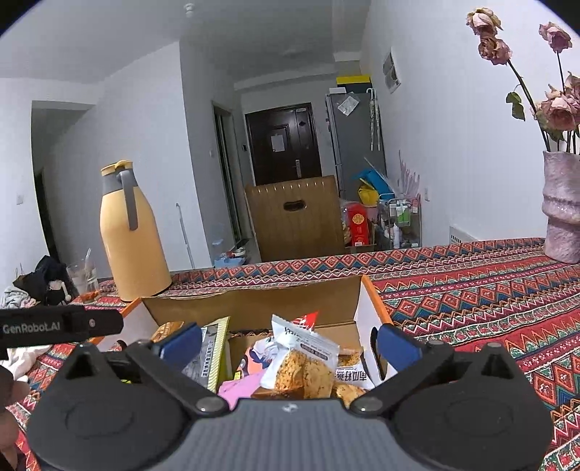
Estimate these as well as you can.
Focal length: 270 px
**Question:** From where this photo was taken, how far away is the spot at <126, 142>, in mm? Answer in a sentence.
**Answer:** The range from the camera to the spot at <126, 142> is 2451 mm.

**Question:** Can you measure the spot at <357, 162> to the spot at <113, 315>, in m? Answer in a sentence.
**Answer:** The spot at <357, 162> and the spot at <113, 315> sit about 2.951 m from each other.

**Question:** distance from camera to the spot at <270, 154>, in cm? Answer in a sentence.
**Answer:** The spot at <270, 154> appears at a camera distance of 452.2 cm.

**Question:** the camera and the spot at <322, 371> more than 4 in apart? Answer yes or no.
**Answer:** yes

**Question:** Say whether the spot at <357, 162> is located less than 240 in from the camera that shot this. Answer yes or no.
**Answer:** yes

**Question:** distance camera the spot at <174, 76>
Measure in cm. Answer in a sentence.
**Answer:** Relative to the camera, the spot at <174, 76> sits at a depth of 217.4 cm.

